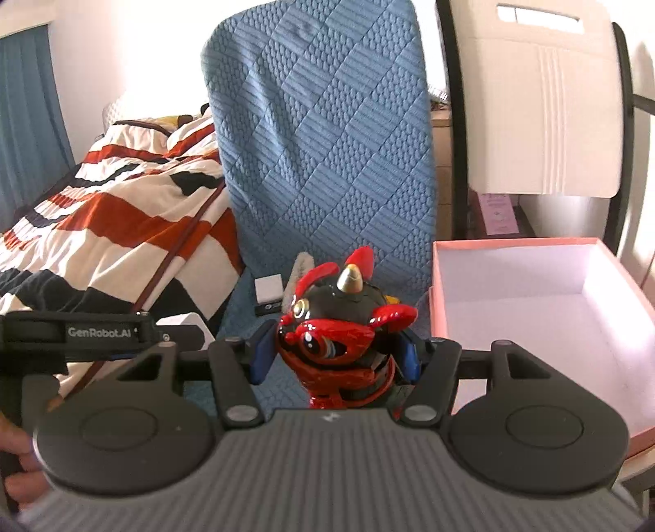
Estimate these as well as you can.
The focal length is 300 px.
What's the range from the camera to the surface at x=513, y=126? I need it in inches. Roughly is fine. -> Approximately 13 inches
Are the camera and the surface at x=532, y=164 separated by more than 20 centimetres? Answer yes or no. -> Yes
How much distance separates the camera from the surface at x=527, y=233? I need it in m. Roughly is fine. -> Approximately 1.08 metres
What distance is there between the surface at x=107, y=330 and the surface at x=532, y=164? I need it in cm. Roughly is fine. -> Approximately 49 centimetres
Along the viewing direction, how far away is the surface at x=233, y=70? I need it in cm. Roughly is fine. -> Approximately 38 centimetres
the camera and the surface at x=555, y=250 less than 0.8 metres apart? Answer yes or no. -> Yes
